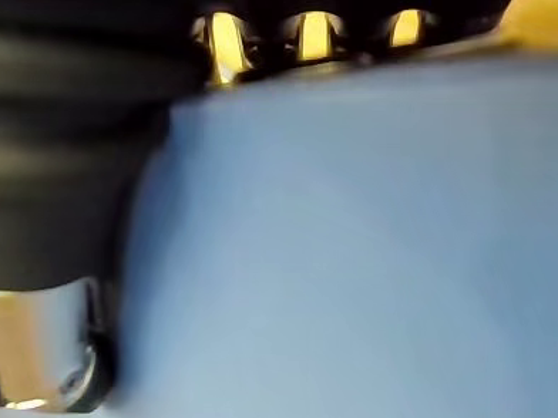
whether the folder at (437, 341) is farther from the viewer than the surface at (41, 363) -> No.
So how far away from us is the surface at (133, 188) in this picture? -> Approximately 3.3 in.
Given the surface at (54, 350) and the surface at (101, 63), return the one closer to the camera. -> The surface at (101, 63).
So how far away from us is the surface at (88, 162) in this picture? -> Approximately 2.9 in.
